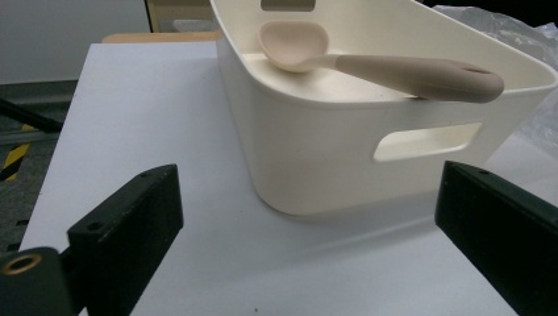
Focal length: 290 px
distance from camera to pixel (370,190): 182 mm
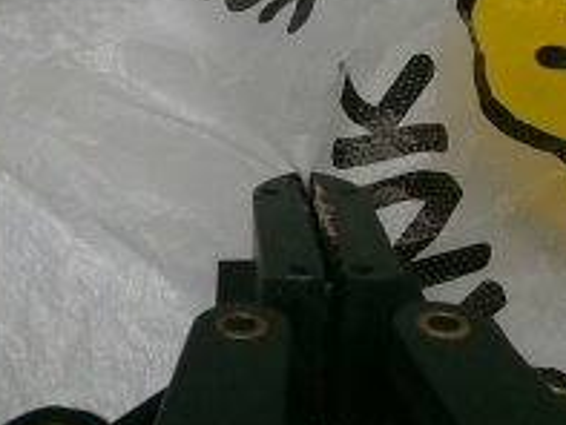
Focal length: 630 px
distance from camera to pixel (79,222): 149 mm
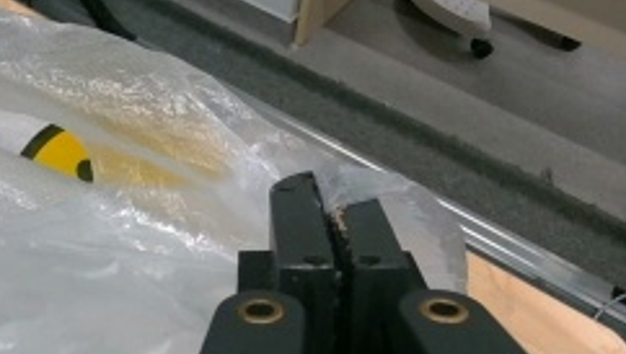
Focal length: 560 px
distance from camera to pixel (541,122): 1585 mm
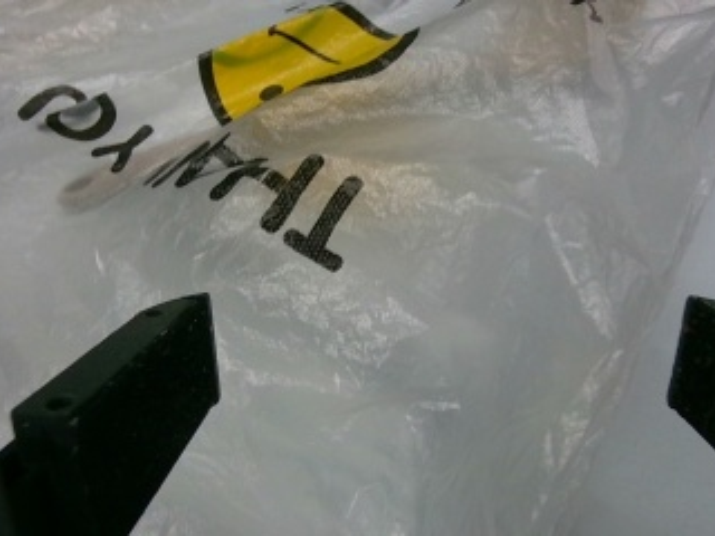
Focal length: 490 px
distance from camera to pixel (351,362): 164 mm
